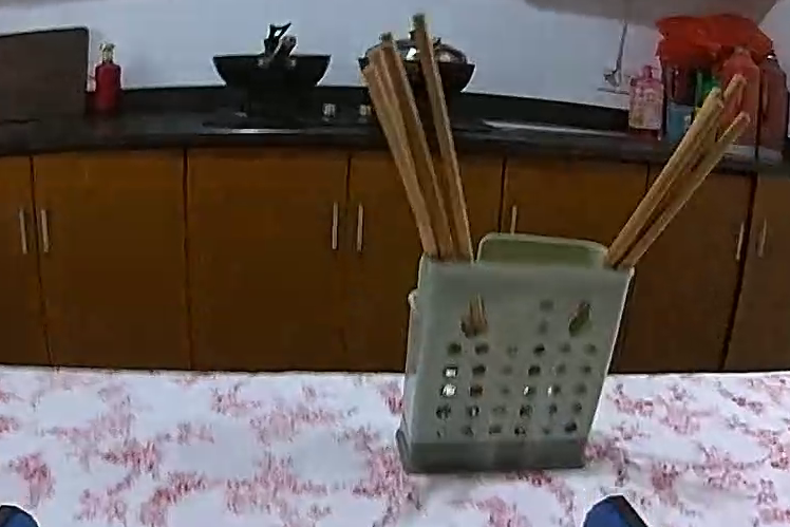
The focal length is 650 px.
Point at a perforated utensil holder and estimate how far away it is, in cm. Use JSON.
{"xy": [505, 390], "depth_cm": 38.6}
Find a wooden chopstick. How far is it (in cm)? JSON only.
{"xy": [734, 132], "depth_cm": 29.5}
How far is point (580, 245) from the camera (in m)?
0.400
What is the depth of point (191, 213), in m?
1.472
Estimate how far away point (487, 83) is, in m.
1.929
